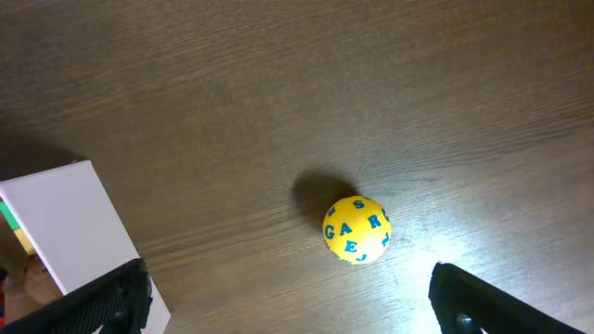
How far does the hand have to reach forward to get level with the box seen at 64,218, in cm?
About 11.9 cm along the axis.
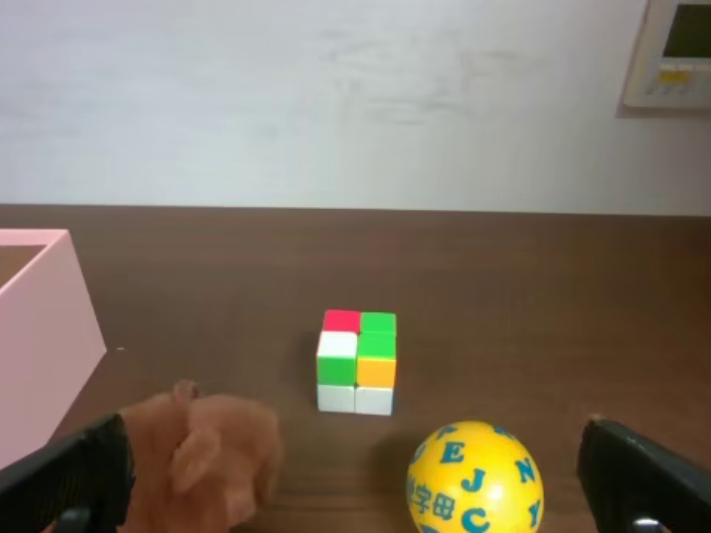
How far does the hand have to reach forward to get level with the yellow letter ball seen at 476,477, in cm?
About 8.2 cm along the axis.
